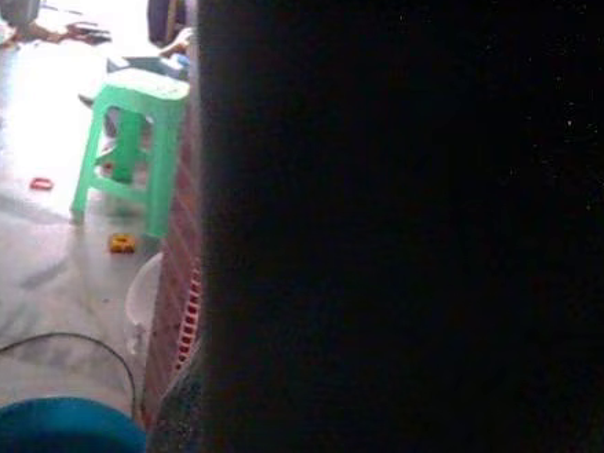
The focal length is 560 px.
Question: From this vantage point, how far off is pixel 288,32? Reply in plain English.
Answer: Around 49 millimetres.

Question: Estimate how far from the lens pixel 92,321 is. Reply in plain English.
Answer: 1224 millimetres or so.

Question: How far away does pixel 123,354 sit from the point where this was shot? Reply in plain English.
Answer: It's about 1161 millimetres away.

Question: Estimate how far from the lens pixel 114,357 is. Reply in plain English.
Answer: Roughly 1147 millimetres.

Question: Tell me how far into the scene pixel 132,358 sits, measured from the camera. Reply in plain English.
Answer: Roughly 1157 millimetres from the viewpoint.

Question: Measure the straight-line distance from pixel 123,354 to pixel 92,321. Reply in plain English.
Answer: About 126 millimetres.

